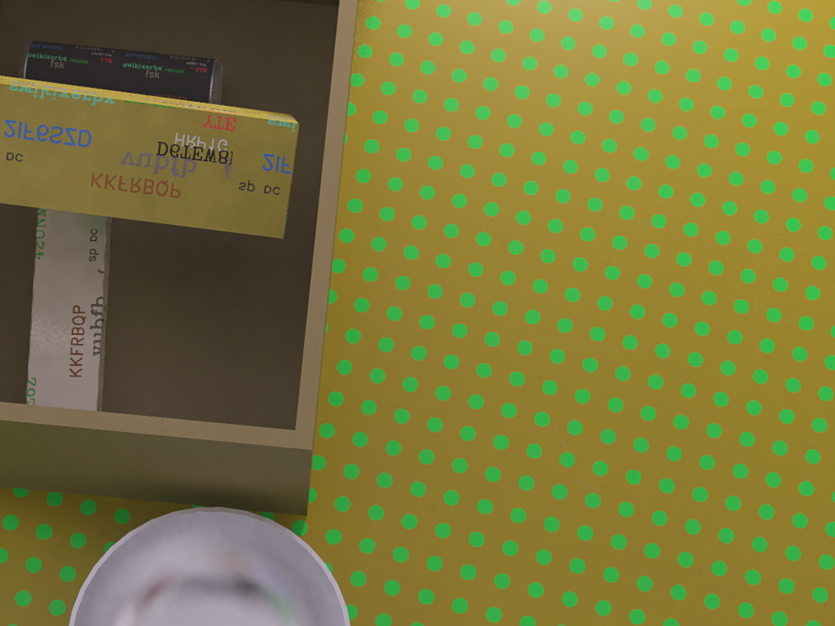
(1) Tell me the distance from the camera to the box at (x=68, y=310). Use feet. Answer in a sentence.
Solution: The distance between the lens and the box at (x=68, y=310) is 5.0 feet.
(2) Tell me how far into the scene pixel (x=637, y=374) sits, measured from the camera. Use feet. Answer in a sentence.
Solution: From the viewpoint of this photo, pixel (x=637, y=374) is 5.1 feet away.
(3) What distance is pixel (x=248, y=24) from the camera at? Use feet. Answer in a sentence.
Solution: The distance between the camera and pixel (x=248, y=24) comes out to 5.3 feet.
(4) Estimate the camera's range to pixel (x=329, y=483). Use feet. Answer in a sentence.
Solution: The scene depth at pixel (x=329, y=483) is 5.0 feet.
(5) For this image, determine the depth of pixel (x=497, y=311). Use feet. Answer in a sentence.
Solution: Looking through the camera, pixel (x=497, y=311) is about 5.2 feet away.
